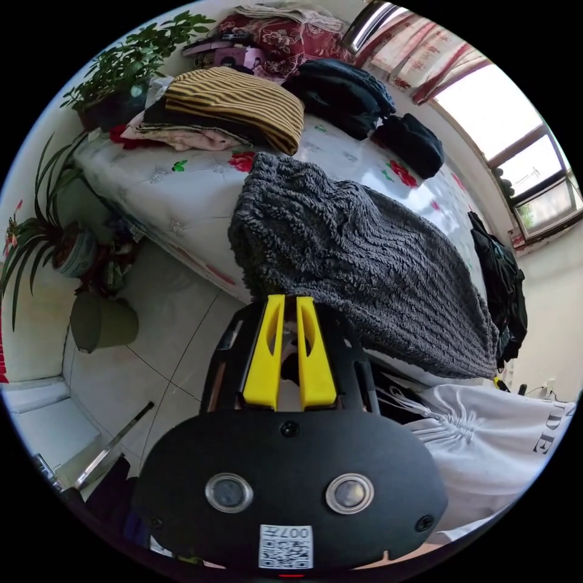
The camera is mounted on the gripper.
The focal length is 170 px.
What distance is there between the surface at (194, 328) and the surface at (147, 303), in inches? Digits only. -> 17.0
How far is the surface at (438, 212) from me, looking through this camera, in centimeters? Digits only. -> 55.1
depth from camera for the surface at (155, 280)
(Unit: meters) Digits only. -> 1.050
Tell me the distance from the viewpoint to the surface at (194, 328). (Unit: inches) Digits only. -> 42.4
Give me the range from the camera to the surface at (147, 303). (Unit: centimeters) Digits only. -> 100.4
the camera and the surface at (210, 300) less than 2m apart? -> yes
